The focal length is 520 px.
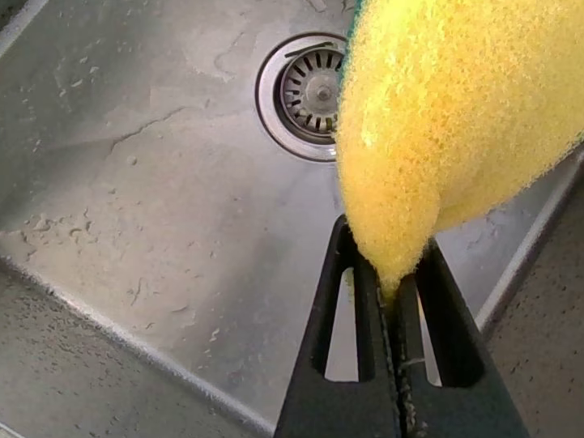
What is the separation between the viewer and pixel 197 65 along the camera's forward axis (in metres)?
0.452

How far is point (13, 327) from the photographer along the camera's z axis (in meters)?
0.325

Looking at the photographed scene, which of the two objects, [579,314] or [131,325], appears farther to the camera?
[131,325]

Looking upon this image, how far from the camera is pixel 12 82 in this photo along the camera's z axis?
1.440 feet

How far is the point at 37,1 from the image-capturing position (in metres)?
0.452

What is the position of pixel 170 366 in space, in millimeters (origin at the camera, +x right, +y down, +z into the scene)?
(-92, 113, 401)

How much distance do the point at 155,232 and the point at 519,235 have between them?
0.993ft

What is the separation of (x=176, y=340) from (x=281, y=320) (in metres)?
0.082

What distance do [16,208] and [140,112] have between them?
0.121 m

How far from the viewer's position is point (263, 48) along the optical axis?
45.9 centimetres

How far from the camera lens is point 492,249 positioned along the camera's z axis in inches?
17.00

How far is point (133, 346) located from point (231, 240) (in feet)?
0.359

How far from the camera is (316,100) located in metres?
0.451

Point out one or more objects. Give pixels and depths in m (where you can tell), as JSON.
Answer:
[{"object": "steel sink", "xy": [134, 198], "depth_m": 0.427}, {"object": "yellow sponge", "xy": [489, 77]}]

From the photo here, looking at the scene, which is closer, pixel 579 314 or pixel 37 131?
pixel 579 314

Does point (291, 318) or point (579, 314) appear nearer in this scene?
point (579, 314)

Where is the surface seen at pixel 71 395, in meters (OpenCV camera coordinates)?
(-0.117, 0.095, 0.283)

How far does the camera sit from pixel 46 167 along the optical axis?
428 mm
